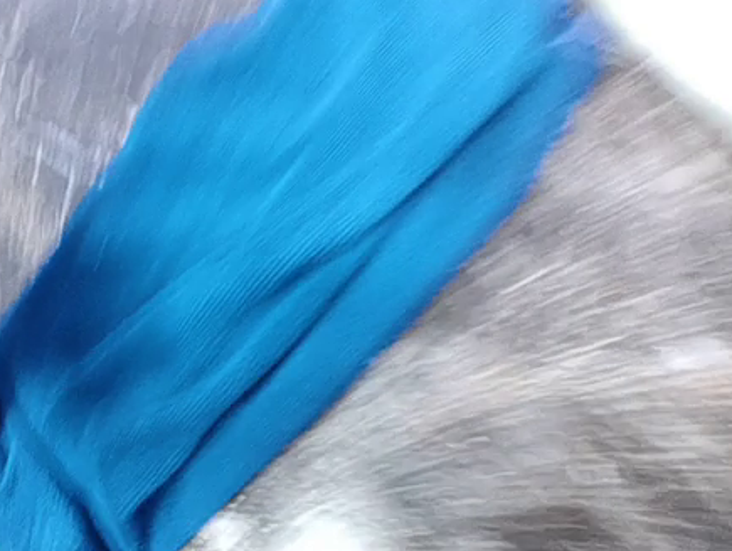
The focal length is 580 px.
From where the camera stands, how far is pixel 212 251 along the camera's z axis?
0.176 metres

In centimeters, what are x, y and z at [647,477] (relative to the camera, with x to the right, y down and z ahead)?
(7.0, 4.7, 12.4)

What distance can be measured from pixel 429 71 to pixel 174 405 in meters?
0.127

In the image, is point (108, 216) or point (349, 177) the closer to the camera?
point (349, 177)

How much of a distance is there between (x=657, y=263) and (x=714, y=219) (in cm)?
2.1

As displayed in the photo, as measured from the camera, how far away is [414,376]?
15.5 centimetres

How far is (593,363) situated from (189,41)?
0.214m

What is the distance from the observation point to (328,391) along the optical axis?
0.526 ft

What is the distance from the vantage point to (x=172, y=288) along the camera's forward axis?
0.177 meters

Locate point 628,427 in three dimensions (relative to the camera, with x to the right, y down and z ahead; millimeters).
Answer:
(66, 36, 129)

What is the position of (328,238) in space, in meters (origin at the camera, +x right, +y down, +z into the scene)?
(-0.010, -0.010, 0.162)

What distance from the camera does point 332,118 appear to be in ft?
0.569

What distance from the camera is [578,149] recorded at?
6.17 inches

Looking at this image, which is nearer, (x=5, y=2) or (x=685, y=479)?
(x=685, y=479)

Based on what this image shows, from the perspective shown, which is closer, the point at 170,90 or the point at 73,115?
the point at 170,90

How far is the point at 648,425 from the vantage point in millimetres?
128

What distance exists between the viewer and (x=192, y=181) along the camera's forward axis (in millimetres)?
192

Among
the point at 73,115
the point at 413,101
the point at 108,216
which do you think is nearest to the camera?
the point at 413,101

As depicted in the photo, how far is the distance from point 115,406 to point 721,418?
17.8 cm

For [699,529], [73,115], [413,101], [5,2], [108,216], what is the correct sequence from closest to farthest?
[699,529], [413,101], [108,216], [73,115], [5,2]

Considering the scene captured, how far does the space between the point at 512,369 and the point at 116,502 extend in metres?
0.128

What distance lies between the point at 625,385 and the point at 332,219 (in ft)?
0.298

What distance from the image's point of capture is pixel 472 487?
139mm
